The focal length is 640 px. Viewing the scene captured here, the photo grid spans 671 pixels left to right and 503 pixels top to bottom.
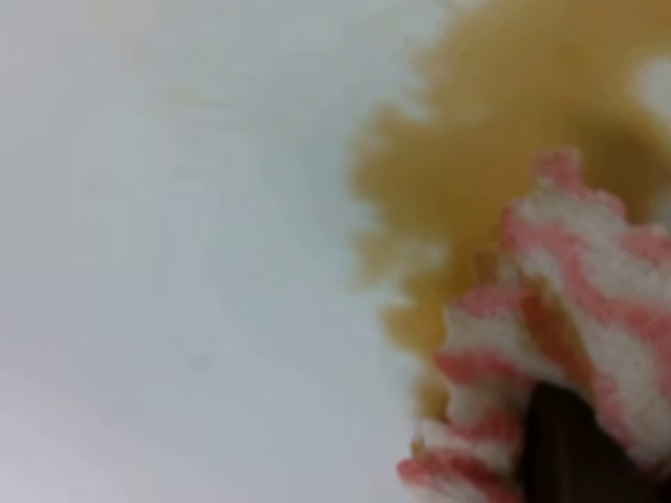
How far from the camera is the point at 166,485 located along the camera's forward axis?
6.68 inches

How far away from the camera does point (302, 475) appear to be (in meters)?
0.17
